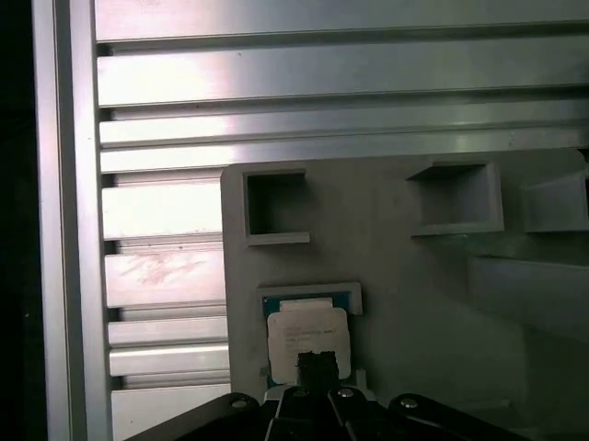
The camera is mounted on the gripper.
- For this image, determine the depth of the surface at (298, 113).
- 0.221 m
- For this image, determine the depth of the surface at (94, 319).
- 0.214 m
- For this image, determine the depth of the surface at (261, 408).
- 0.108 m
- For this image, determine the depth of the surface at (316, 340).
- 0.194 m
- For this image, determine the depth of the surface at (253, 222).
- 0.185 m
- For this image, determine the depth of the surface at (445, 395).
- 0.210 m
